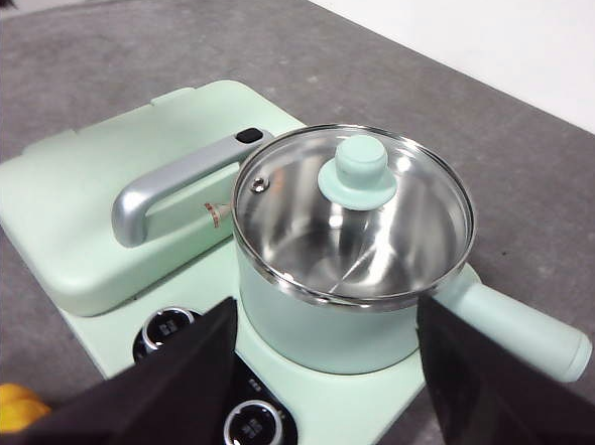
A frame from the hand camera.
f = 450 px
On which side, left or right, of the fingers is the chrome handle? Reply in plain English. Hmm, left.
I need the distance between the fingertips and the steamer. Reply in plain English. That's about 15.0 cm.
Teleop check — nudging the hand 13 cm forward, would it still be short of the chrome handle? Reply YES or NO. YES
